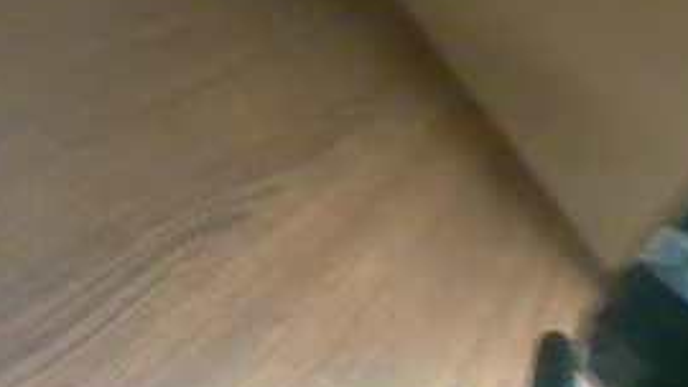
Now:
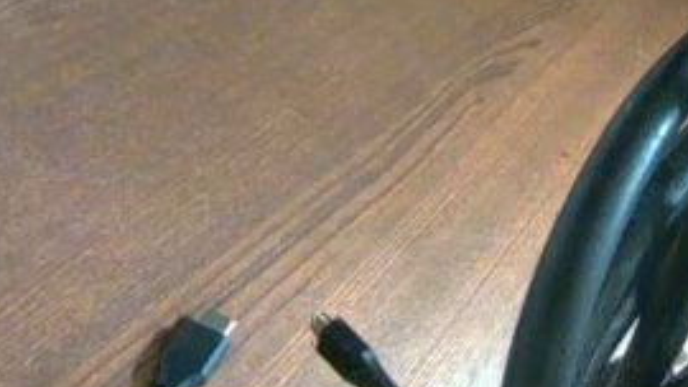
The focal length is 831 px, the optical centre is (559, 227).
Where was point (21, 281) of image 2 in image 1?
out of view
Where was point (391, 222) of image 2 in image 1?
out of view
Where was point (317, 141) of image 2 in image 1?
out of view
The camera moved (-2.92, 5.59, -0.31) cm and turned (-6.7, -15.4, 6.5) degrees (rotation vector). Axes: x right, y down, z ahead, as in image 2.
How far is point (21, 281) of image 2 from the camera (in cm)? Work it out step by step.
Same point in image 1: out of view, so can't triangulate
Estimated depth ≈ 32.4 cm
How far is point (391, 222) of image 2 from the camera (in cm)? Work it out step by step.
Same point in image 1: out of view, so can't triangulate
Estimated depth ≈ 44.6 cm
